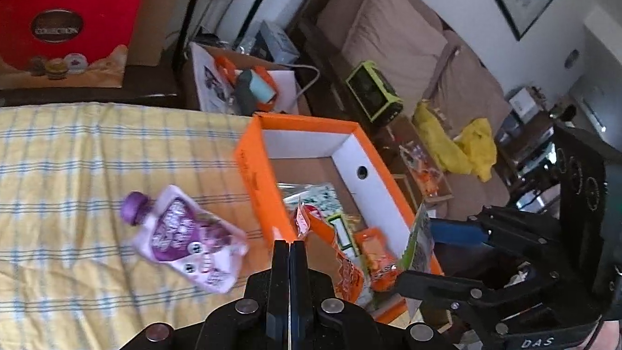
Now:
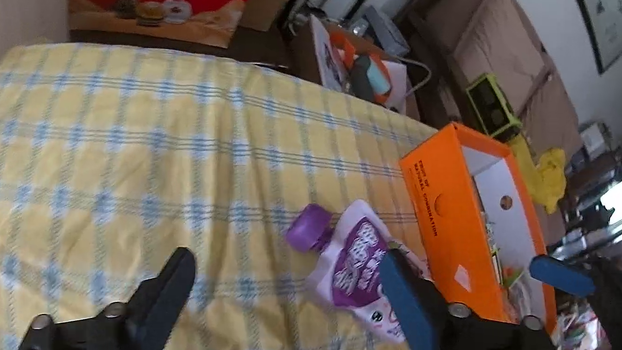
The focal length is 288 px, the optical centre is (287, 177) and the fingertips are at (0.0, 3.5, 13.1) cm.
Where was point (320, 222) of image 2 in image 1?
[137, 201]
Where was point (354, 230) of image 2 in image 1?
[168, 206]
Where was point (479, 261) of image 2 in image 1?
[280, 220]
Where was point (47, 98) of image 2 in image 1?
out of view
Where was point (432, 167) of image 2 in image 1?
[248, 153]
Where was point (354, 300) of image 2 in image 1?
[169, 255]
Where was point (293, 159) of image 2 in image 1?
[134, 166]
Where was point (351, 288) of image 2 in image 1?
[166, 247]
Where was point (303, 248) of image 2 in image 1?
[130, 222]
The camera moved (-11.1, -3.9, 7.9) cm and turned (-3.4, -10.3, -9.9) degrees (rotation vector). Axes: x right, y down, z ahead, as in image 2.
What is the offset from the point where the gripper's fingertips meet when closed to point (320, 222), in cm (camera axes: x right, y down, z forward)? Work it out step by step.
Match in image 1: (137, 201)
Lens distortion: too large to triangulate
Depth by eye ≈ 17.3 cm
Right of the camera = (x − centre x) × depth / focal length = (320 − 287) × 17.3 / 288 = 2.0 cm
Down from the camera = (y − centre y) × depth / focal length = (222 − 177) × 17.3 / 288 = 2.7 cm
Offset = (right, down, depth) − fingertips = (2.0, 2.7, 17.3) − (0.0, 3.5, 13.1) = (2.0, -0.8, 4.2) cm
Would closing now pinch that exact spot? no
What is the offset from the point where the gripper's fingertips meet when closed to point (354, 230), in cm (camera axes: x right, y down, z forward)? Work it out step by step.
Match in image 1: (168, 206)
Lens distortion: too large to triangulate
Depth by eye ≈ 18.8 cm
Right of the camera = (x − centre x) × depth / focal length = (354 − 287) × 18.8 / 288 = 4.4 cm
Down from the camera = (y − centre y) × depth / focal length = (230 − 177) × 18.8 / 288 = 3.5 cm
Offset = (right, down, depth) − fingertips = (4.4, 3.5, 18.8) − (0.0, 3.5, 13.1) = (4.4, 0.0, 5.7) cm
Would closing now pinch that exact spot? no
